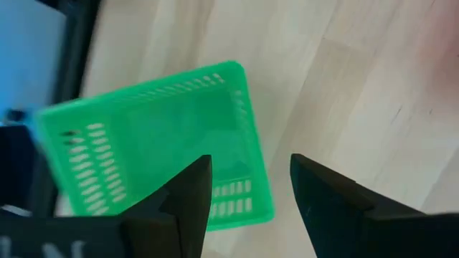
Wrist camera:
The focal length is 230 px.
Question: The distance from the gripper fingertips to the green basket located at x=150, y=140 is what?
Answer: 13.8 cm

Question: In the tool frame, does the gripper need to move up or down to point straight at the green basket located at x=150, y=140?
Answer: down

